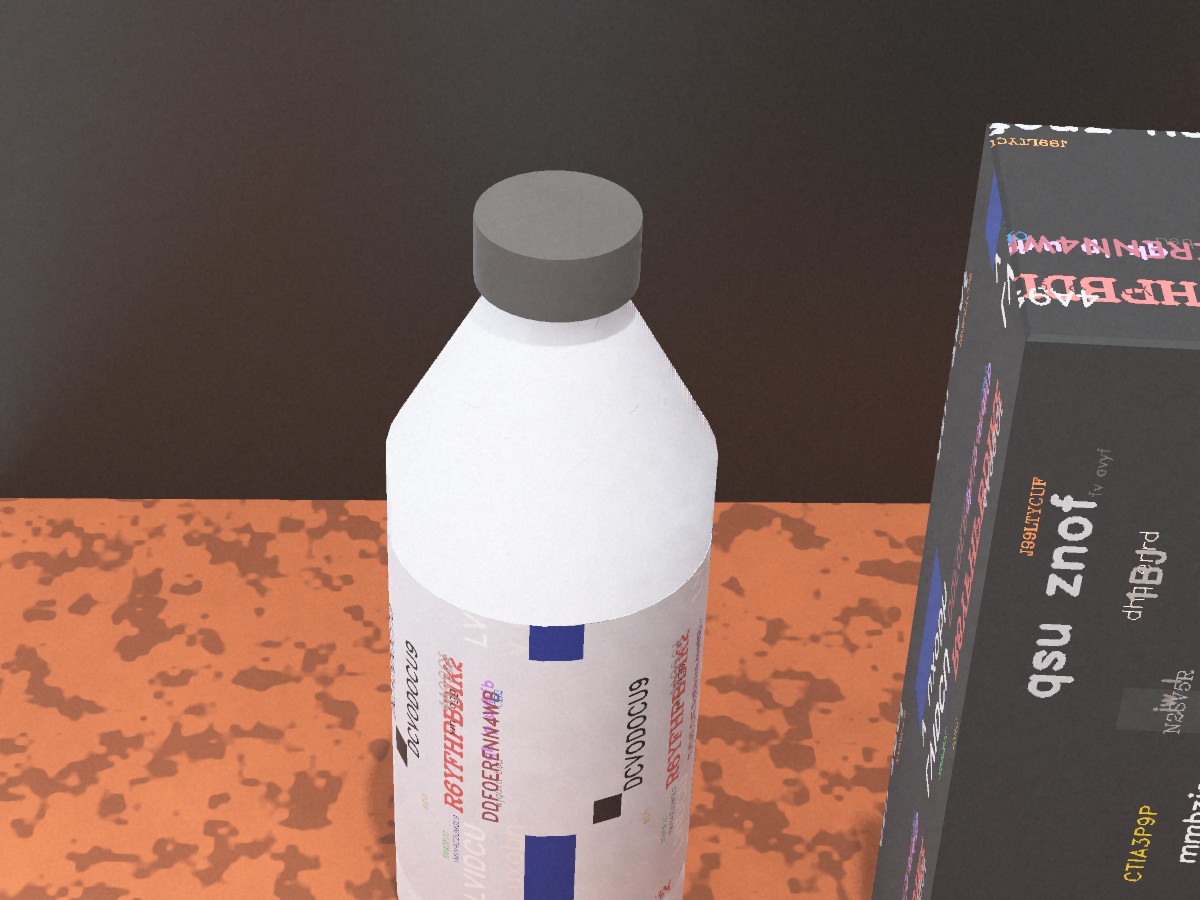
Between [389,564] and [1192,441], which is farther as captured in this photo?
[389,564]

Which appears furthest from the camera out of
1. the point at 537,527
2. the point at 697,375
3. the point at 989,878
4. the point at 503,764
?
the point at 697,375

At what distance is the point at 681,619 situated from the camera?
1.515 feet

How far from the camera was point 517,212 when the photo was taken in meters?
0.428

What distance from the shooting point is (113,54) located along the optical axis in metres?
0.555

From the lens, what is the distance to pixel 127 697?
0.574 m

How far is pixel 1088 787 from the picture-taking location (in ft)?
1.293

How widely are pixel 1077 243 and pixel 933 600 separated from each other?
0.088m

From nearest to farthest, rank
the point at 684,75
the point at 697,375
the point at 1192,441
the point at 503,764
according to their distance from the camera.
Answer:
1. the point at 1192,441
2. the point at 503,764
3. the point at 684,75
4. the point at 697,375

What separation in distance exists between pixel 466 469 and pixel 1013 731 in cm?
11.1

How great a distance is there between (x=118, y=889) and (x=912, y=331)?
0.237 m

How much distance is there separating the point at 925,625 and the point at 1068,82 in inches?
7.23

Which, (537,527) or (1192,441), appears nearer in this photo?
(1192,441)

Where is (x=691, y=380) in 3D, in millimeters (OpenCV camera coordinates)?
(23, -18, 616)

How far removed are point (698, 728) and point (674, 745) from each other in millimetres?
90

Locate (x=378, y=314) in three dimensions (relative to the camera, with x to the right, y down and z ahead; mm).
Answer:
(-55, -34, 601)

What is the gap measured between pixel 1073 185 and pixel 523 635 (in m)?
0.136

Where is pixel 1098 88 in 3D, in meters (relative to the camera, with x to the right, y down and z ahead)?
(0.117, -0.085, 0.569)

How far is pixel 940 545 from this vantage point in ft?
1.381

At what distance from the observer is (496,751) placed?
1.532 feet

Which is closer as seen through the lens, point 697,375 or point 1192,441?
point 1192,441

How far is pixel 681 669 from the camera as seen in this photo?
47.1 cm

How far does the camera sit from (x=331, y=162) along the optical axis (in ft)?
1.883
